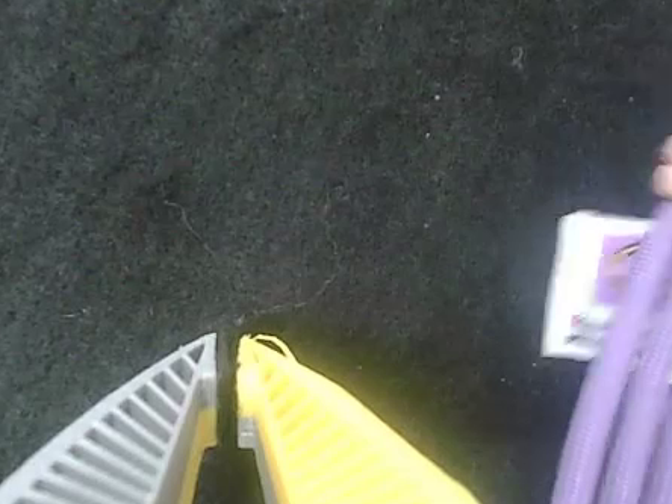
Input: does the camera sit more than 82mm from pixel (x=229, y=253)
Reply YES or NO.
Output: YES.
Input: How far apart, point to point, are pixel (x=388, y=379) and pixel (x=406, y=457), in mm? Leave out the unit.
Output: 39
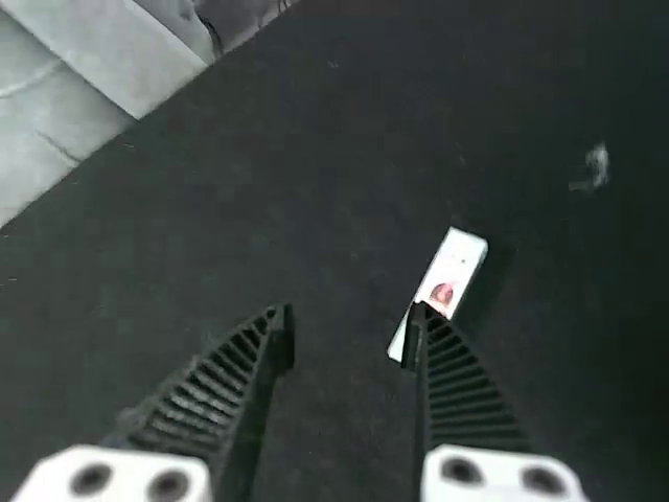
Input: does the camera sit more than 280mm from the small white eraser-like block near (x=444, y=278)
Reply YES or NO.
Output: NO.
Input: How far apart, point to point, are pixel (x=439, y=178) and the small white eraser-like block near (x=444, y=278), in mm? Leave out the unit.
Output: 52
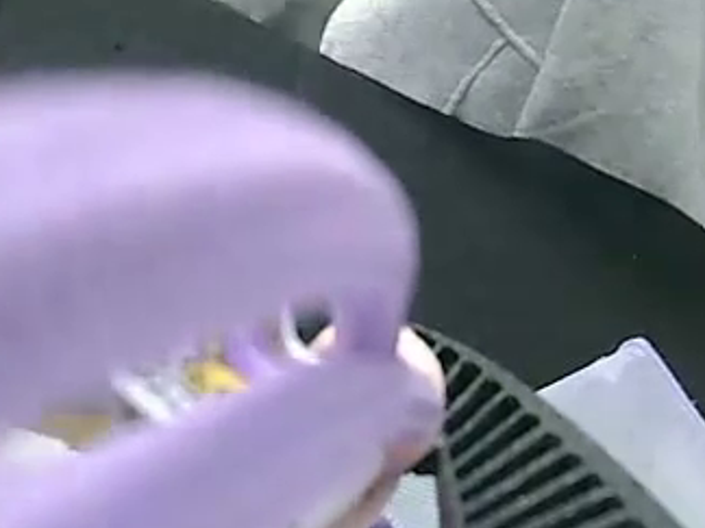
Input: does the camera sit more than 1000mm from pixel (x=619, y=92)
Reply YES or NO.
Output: NO.
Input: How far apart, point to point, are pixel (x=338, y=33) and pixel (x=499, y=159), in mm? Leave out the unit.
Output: 146
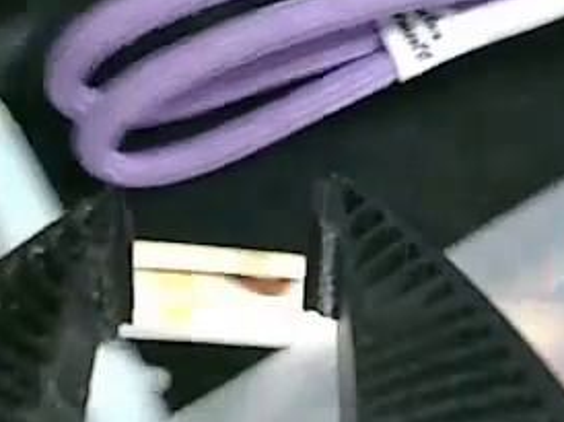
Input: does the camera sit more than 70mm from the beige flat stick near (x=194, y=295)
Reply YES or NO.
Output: YES.
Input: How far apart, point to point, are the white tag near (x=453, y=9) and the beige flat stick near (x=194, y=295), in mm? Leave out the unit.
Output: 59
